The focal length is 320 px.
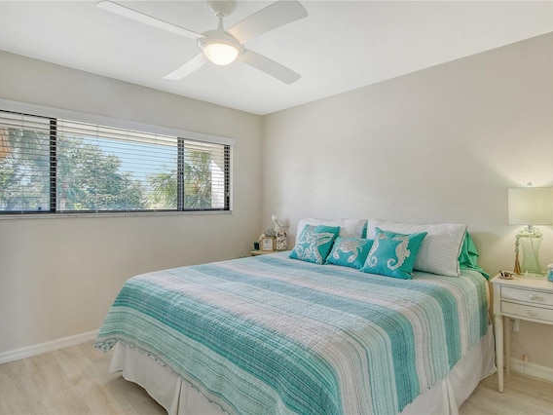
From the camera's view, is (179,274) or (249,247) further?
(249,247)

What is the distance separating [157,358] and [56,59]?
262cm

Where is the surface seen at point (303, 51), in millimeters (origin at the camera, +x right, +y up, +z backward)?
(220, 1268, -2613)

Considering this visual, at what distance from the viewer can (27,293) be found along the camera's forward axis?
2811mm

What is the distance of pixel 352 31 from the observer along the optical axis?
91.0 inches

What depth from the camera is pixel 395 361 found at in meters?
1.49

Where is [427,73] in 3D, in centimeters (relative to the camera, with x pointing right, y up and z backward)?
(141, 124, -295)

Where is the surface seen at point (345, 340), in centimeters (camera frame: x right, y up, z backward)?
(29, -56, -135)

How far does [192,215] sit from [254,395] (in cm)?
277

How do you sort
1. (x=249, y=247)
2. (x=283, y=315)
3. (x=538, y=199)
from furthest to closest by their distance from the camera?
(x=249, y=247) > (x=538, y=199) > (x=283, y=315)

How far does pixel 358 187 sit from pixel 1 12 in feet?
10.5

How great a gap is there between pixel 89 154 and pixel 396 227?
296 cm

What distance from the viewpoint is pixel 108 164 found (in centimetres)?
327

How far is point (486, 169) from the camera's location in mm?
2631

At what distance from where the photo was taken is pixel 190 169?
3.93 meters

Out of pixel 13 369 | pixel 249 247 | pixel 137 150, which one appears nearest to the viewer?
pixel 13 369

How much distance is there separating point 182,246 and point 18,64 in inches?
86.9

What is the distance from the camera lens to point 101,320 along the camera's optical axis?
3199 millimetres

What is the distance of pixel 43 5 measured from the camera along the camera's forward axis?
208 centimetres

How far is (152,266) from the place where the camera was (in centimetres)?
354

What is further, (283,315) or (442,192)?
(442,192)

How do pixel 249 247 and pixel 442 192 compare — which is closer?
pixel 442 192

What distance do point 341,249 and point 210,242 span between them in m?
1.84
